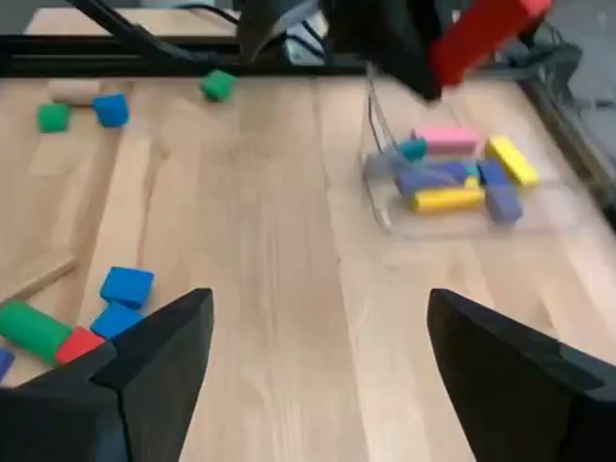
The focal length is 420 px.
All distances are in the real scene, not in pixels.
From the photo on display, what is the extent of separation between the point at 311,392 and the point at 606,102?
546 mm

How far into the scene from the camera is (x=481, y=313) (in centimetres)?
9.1

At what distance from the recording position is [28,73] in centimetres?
52.5

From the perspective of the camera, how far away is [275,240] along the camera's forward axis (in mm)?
411

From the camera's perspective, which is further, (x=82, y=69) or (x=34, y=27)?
(x=34, y=27)

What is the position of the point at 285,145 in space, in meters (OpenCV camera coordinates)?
(-0.027, -0.101, 0.492)

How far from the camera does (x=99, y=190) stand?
0.43 meters

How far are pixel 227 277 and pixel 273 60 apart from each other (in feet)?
1.07

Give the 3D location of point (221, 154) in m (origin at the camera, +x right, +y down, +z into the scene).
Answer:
(-0.100, -0.088, 0.475)

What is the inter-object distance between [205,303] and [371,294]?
0.30 meters

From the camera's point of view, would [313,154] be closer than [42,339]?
No

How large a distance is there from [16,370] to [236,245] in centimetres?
20.9

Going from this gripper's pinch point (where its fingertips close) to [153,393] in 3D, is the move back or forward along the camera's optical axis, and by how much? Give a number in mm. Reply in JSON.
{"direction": "back", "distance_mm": 42}

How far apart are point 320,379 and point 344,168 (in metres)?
0.24

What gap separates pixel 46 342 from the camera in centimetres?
30.7

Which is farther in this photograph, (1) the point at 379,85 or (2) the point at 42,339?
(1) the point at 379,85

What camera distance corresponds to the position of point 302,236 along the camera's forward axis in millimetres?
417

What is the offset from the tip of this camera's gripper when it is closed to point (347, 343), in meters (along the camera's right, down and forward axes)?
(0.029, 0.076, 0.246)

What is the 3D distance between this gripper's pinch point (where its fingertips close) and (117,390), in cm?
6.1

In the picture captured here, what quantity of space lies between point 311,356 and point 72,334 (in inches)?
7.51

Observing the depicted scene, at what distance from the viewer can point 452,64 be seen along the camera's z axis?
0.24 m

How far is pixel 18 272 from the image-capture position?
1.153 feet

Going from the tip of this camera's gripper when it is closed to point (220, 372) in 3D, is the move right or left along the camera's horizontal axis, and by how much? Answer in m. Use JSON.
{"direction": "left", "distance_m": 0.075}

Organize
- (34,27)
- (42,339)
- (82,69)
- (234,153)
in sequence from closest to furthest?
(42,339) < (234,153) < (82,69) < (34,27)

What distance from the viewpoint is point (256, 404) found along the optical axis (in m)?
0.32

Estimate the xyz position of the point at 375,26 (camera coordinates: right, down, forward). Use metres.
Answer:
(0.038, -0.116, 0.238)

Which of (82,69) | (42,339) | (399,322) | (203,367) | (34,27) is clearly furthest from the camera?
(34,27)
